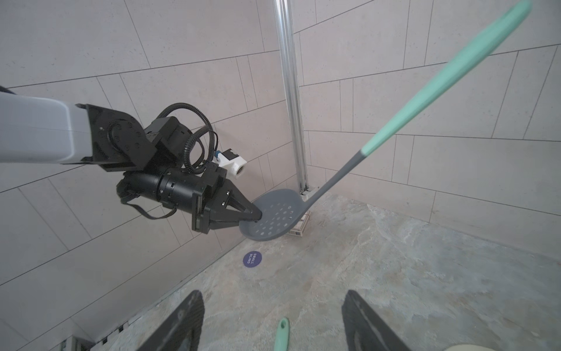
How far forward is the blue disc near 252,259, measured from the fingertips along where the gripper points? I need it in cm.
About 31.3 cm, forward only.
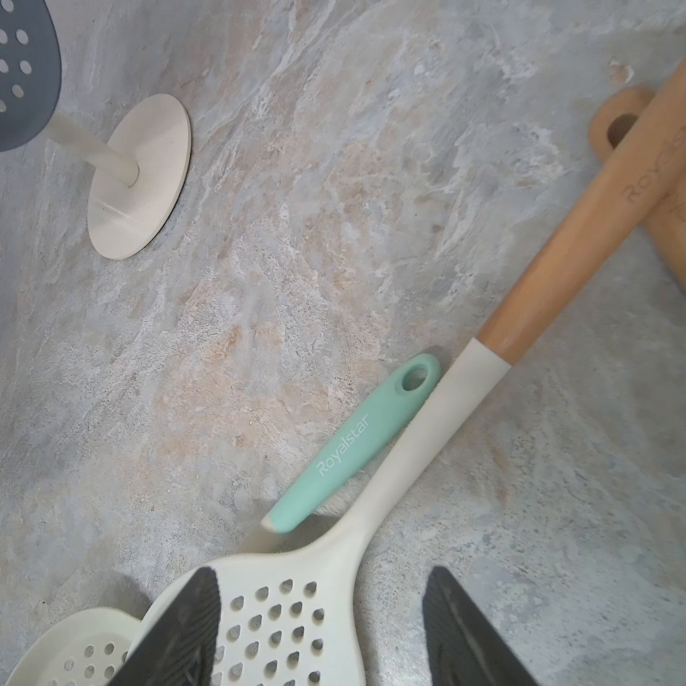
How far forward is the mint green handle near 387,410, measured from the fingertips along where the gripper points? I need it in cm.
About 9.6 cm, forward only.
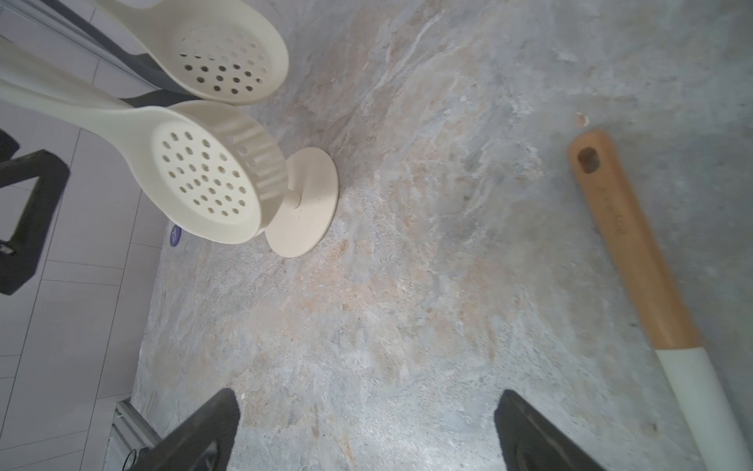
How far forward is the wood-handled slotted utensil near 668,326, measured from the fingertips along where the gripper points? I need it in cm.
About 4.6 cm, forward only.
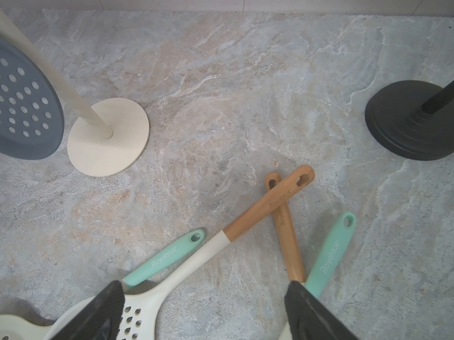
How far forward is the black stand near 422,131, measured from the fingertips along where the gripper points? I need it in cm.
About 18.9 cm, forward only.
